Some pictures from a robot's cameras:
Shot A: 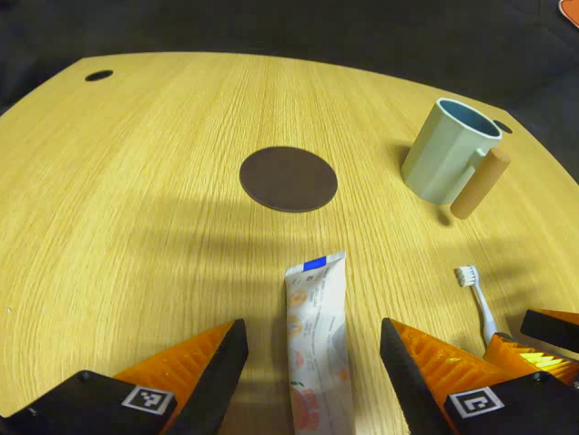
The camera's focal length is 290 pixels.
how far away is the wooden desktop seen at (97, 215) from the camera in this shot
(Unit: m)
0.198 metres
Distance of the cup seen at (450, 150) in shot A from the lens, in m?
0.248 metres
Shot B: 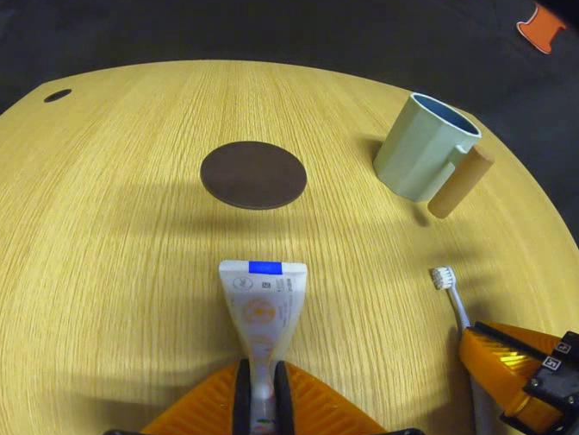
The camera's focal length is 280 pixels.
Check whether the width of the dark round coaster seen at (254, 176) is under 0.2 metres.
yes
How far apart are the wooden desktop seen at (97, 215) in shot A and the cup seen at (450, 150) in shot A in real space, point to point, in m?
0.323 metres
